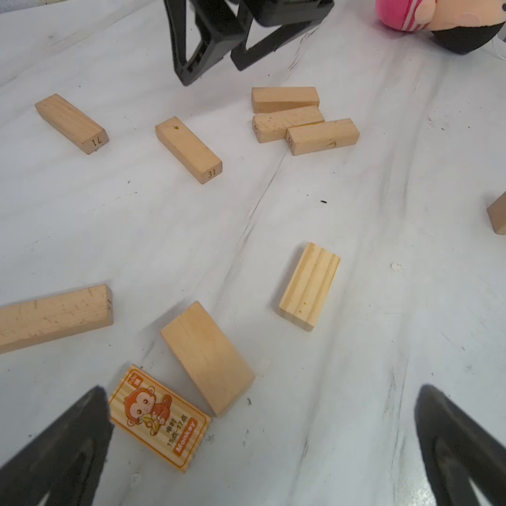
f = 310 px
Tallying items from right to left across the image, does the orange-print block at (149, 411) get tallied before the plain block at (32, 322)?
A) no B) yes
B)
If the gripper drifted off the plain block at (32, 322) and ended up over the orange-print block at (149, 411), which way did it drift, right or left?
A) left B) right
B)
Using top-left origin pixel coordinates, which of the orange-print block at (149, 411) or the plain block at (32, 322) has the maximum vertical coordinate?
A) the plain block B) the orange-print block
B)
